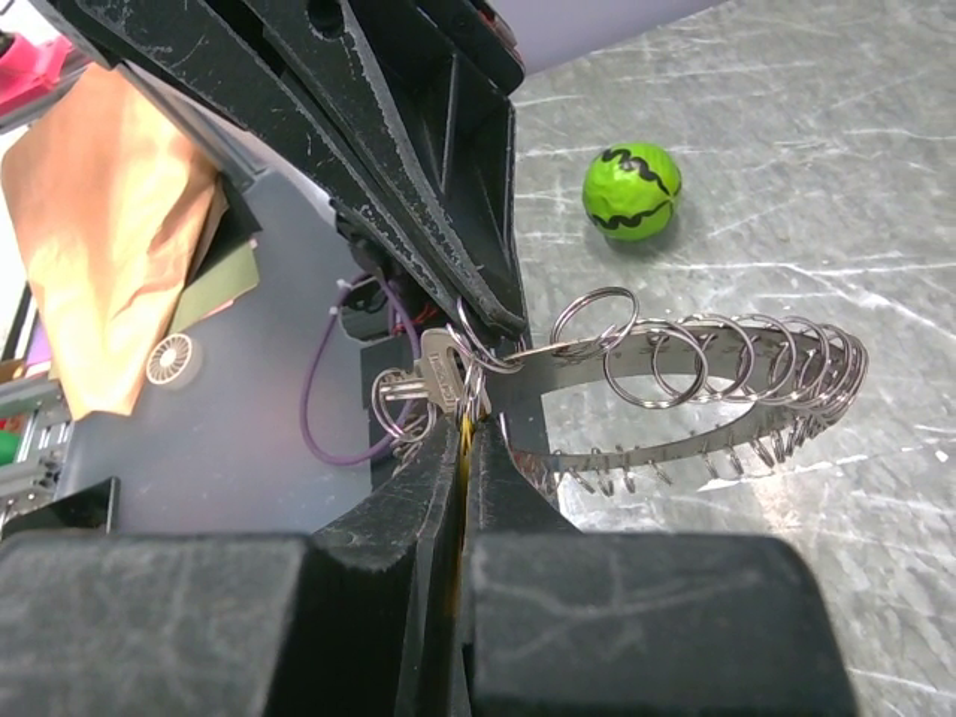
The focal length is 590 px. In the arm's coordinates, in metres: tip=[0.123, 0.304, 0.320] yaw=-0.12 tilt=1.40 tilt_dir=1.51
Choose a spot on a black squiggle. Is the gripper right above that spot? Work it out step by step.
Black squiggle: at (629, 160)
Spot straight below the gripper: (630, 591)
Gap right in the image: about 0.045 m
Gap up in the image: about 0.312 m
Image right, in the arm's axes = (cos(yaw), sin(yaw)) = (cos(-0.12), sin(-0.12)) = (0.993, -0.120)
Image up, in the arm's axes = (-sin(yaw), cos(yaw)) = (0.120, 0.993)
Move = gap right * image right + gap up * image up = 0.045 * (0.993, -0.120) + 0.312 * (0.120, 0.993) = (0.082, 0.304) m
New position = tip + move = (0.123, 0.304) + (0.082, 0.304) = (0.205, 0.608) m
Length of the move = sqrt(0.082^2 + 0.304^2) = 0.315 m
Lined up (within 0.02 m)? 0.315 >= 0.02, so no
